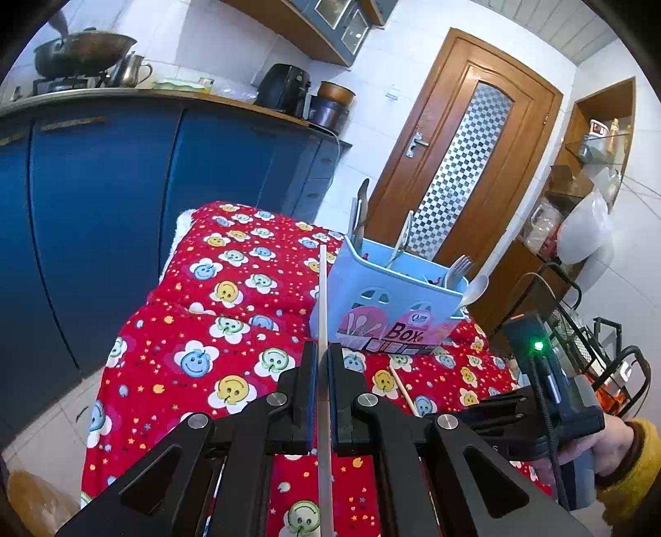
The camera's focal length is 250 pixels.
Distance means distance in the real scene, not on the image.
* **point (338, 93) / point (299, 424) distance:** 1594 millimeters
* **camera depth of point (466, 255):** 1469 millimeters
* **camera-to-point (299, 424) distance:** 71 millimeters
* **range to point (329, 69):** 1281 millimeters
